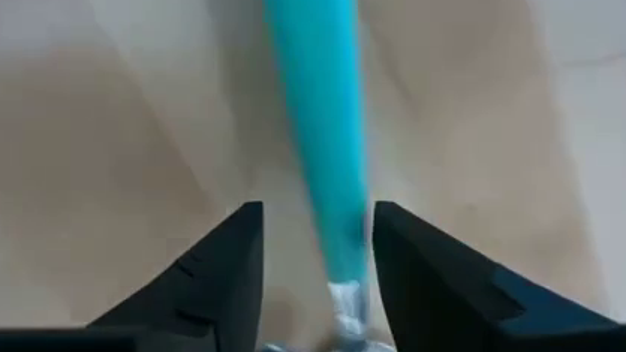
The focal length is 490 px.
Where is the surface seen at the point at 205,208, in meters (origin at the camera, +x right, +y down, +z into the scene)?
(-0.026, 0.008, 0.117)

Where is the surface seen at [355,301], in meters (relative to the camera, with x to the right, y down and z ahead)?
(0.011, 0.033, 0.133)

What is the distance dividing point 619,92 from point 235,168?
10.1cm

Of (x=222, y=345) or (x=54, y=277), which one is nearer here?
(x=222, y=345)

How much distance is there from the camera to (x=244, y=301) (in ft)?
0.256

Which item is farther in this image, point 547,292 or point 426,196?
point 426,196

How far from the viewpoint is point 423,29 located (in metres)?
0.112

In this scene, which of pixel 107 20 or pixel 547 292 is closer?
pixel 547 292

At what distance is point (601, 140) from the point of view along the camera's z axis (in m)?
0.134

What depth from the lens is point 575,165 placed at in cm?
13.6

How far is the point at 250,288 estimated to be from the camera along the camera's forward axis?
0.271ft

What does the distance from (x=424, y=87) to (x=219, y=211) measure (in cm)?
5.8

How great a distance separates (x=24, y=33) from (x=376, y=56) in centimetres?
7.5

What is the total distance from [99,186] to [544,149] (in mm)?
112

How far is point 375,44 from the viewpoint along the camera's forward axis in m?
0.111

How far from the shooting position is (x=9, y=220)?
0.352 ft

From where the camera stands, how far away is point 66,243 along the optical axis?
11.2cm

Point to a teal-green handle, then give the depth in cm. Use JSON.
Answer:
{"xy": [309, 74], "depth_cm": 10.1}
